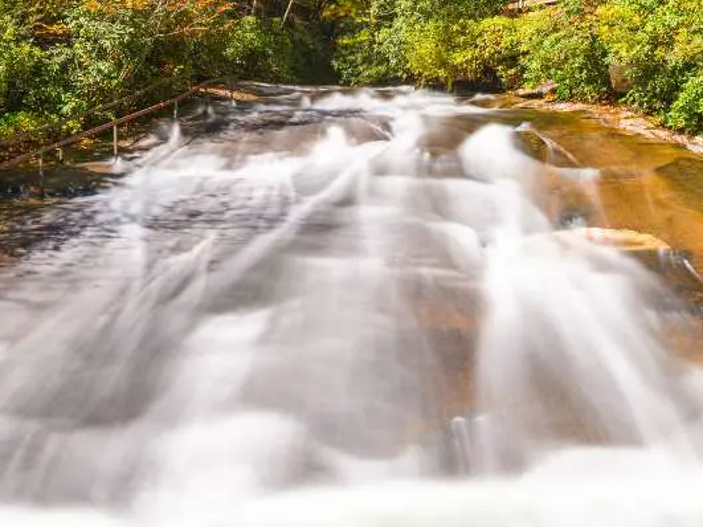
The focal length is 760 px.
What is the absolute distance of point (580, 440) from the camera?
19.9 ft

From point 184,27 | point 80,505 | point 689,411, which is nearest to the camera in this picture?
point 80,505

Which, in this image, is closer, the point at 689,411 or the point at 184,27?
the point at 689,411

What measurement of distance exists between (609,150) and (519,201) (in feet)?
8.77

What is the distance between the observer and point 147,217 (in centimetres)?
1043

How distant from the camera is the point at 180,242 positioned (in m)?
9.40

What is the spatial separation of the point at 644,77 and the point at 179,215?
9354 mm

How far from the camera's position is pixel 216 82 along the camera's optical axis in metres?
19.0

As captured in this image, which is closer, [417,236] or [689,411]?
[689,411]

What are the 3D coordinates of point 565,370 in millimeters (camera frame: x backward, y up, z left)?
(-6887, -980, -1975)

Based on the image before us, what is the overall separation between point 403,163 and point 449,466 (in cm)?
765

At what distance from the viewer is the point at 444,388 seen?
6.47 metres

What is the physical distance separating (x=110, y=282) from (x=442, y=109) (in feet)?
35.8

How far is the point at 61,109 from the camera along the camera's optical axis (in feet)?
47.1

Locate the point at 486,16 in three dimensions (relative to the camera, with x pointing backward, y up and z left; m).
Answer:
(-23.19, 7.60, -4.18)

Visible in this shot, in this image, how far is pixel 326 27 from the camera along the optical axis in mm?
38673

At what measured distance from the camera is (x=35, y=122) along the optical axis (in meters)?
13.9

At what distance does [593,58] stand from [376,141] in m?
5.34

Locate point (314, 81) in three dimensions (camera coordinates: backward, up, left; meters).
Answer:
(-34.09, 8.18, 1.64)

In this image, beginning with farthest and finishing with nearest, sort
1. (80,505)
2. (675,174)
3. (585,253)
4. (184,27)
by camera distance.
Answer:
1. (184,27)
2. (675,174)
3. (585,253)
4. (80,505)

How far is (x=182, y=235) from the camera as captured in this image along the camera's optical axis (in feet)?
31.9

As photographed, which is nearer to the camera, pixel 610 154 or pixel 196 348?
pixel 196 348

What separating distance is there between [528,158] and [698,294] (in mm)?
5114
